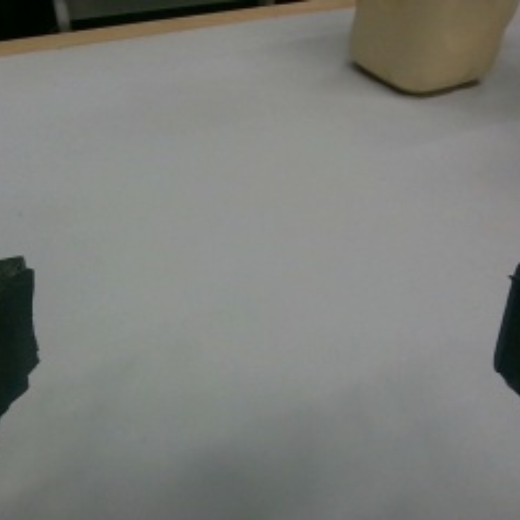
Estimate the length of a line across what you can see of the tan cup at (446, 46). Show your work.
True size ~ 9.6 cm
Endpoints: (352, 46), (499, 46)
Size in the image = 499 - 352 = 147 px
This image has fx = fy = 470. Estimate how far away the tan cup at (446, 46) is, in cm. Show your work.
Depth = focal length * true size / size in the image = 470 * 9.6 / 147 = 30.7 cm
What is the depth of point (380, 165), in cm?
25.9
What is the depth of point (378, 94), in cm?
32.4
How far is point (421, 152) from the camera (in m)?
0.269
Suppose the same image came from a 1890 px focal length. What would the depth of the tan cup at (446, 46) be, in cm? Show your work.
Depth = focal length * true size / size in the image = 1890 * 9.6 / 147 = 123.4 cm
